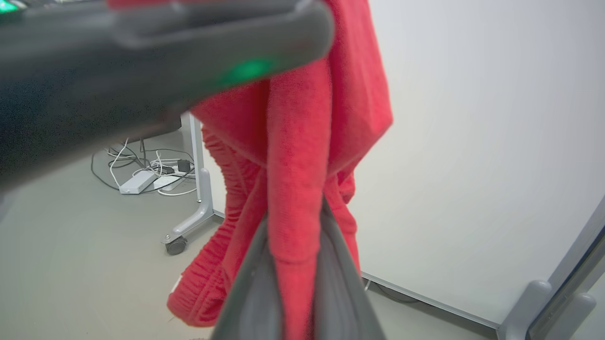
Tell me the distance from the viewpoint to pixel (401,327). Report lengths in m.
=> About 0.598 meters
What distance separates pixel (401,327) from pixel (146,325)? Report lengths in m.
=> About 0.652 meters
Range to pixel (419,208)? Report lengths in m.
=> About 0.525 meters
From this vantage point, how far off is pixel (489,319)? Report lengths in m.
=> About 0.538 meters
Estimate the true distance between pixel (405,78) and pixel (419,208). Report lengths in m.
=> About 0.288 meters
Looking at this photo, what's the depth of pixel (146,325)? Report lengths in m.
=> About 0.548 meters
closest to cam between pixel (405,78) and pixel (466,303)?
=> Pixel (405,78)
